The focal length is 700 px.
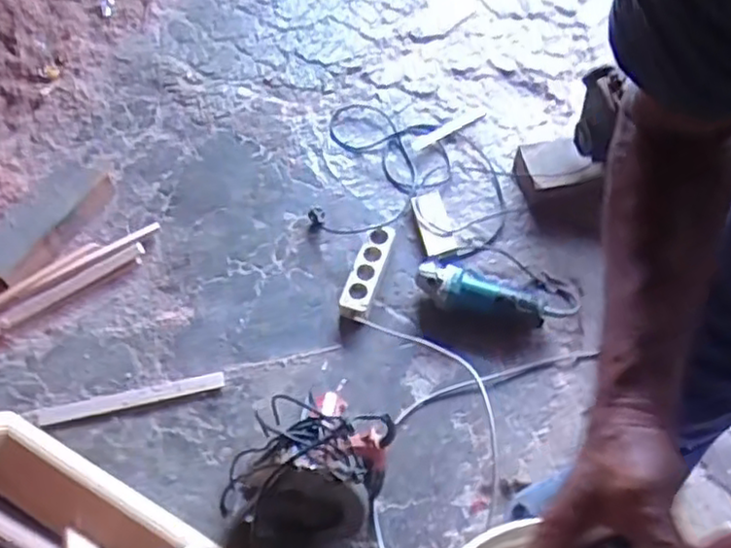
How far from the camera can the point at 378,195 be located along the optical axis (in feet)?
4.947

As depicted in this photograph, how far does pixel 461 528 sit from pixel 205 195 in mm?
864

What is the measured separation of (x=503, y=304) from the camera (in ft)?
4.278

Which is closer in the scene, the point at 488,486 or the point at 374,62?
the point at 488,486

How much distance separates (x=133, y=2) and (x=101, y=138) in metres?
0.444

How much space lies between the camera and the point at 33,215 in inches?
57.29

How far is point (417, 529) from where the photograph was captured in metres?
1.154

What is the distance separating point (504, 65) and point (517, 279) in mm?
642

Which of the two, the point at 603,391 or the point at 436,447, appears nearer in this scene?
the point at 603,391

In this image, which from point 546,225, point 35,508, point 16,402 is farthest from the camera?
point 546,225

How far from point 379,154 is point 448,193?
19.6cm

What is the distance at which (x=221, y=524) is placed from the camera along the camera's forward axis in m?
1.157

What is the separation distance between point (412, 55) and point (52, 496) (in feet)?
4.239

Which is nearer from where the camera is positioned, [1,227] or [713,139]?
[713,139]

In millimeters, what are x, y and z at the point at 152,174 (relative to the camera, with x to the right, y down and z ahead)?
(-481, -225, 1572)

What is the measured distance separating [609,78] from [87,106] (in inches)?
46.83

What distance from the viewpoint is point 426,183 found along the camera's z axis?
150.9cm

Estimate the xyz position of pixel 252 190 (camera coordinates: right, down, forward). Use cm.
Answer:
(-24.8, -18.2, 152.4)

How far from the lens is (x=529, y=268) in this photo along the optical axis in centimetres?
140.0

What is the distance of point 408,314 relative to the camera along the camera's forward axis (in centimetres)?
136.5

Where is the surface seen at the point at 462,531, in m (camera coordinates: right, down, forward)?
(0.159, 0.425, 1.148)

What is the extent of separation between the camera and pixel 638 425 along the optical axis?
0.374 meters

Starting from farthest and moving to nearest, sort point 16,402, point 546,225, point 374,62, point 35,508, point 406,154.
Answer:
point 374,62 → point 406,154 → point 546,225 → point 16,402 → point 35,508
